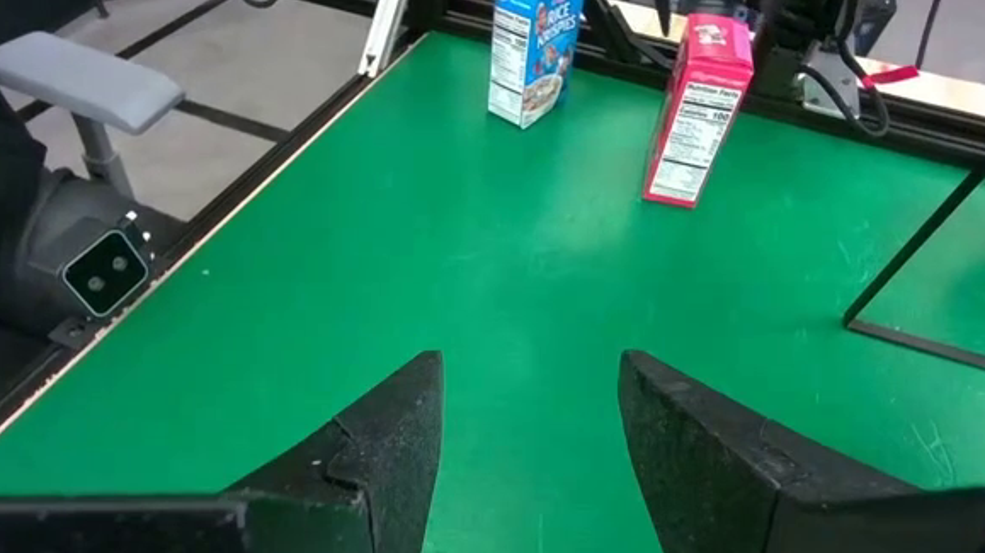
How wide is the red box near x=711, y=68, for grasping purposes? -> 4.6 cm
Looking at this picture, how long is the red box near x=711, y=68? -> 13.3 cm
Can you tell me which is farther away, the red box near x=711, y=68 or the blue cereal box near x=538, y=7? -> the blue cereal box
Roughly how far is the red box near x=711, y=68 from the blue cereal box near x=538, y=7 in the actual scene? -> 14.2 cm
